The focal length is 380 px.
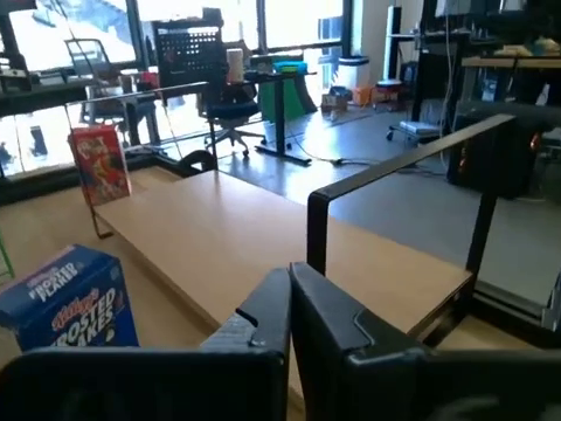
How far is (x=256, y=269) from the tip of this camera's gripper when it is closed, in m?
0.24

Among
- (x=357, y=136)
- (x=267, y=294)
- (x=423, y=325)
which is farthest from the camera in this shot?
(x=357, y=136)

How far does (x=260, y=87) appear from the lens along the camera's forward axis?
159.52 inches

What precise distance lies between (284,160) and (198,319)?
3336 mm

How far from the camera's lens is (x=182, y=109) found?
3.72 metres

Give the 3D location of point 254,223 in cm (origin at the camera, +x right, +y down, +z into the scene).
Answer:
(-3.1, 1.5, 43.1)

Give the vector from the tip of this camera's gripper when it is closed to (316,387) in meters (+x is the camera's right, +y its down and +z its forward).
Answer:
(0.005, 0.017, -0.033)

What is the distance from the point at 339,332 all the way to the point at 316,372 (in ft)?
0.05

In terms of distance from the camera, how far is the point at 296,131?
4504 mm

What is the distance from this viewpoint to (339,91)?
5360 millimetres

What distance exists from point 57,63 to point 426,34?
324.9cm

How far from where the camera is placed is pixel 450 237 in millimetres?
2181

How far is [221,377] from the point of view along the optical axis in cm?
3.5

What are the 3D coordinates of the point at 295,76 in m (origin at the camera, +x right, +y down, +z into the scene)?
(0.119, -1.140, 3.241)

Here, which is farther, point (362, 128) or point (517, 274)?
point (362, 128)

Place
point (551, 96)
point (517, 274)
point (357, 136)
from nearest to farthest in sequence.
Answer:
point (517, 274), point (551, 96), point (357, 136)

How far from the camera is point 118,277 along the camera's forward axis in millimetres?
234

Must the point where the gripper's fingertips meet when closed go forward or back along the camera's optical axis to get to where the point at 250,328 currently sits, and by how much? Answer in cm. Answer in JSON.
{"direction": "back", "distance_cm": 4.4}

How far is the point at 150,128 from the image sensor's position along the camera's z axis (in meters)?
3.55

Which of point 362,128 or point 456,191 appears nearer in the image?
point 456,191

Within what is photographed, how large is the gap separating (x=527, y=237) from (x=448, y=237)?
1.415ft

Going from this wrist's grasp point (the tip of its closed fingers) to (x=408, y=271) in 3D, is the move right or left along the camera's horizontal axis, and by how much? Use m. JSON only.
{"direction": "right", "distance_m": 0.108}

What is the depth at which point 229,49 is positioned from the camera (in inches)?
105.43

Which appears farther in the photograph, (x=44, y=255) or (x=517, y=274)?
(x=517, y=274)

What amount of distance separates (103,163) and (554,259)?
219.6 cm

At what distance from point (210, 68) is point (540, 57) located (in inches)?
83.19

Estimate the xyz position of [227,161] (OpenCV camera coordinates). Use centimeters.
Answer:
(-52.6, -47.5, 369.0)
